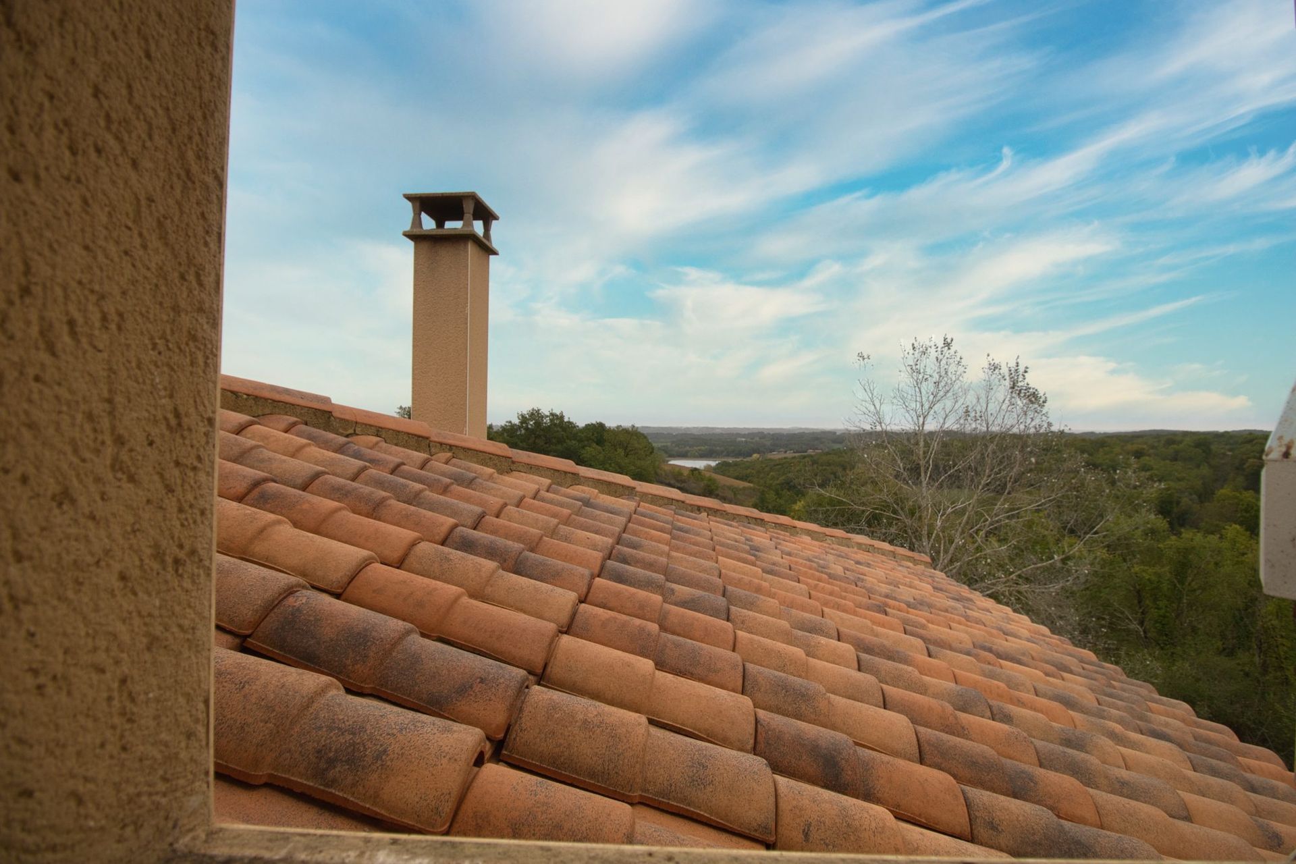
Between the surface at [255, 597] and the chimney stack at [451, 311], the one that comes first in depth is the surface at [255, 597].
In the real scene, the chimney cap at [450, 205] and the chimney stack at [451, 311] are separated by 2.3 ft, point to point.
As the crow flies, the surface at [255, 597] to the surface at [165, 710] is 1.3 ft.
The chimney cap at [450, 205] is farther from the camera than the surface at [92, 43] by 10.1 ft.
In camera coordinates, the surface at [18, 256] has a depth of 5.0 ft.
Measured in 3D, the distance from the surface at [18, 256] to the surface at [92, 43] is 1.6 ft.
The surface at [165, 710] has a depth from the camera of 5.2 ft.
